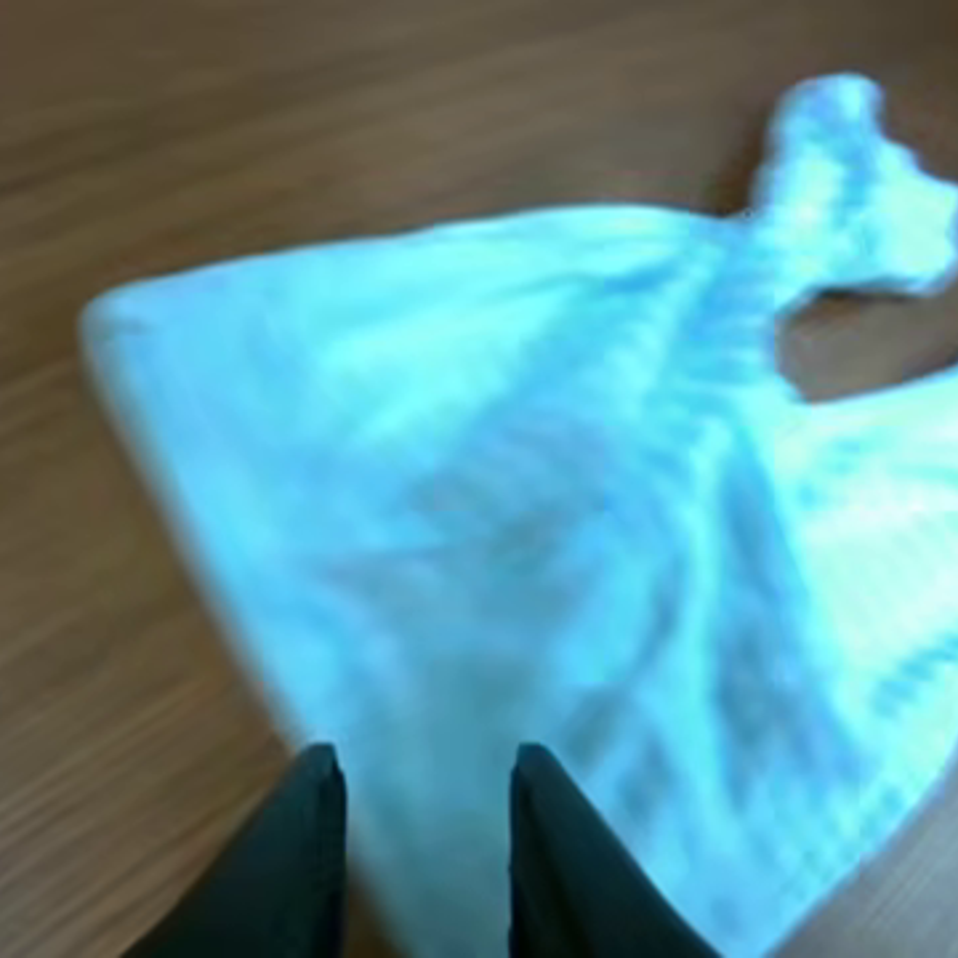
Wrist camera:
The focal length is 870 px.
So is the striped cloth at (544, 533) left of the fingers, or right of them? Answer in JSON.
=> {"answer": "right"}
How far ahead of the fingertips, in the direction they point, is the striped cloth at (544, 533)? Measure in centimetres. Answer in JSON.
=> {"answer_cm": 11.3}
